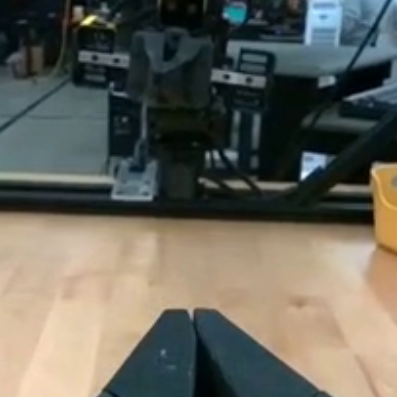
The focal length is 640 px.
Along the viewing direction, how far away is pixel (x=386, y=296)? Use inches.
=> 22.7 inches
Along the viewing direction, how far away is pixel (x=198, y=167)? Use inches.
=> 30.2 inches
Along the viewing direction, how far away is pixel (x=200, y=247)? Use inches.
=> 26.4 inches
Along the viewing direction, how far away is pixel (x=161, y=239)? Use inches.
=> 27.0 inches
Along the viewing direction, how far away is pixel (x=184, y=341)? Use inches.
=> 3.5 inches
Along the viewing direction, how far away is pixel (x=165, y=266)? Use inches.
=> 24.2 inches
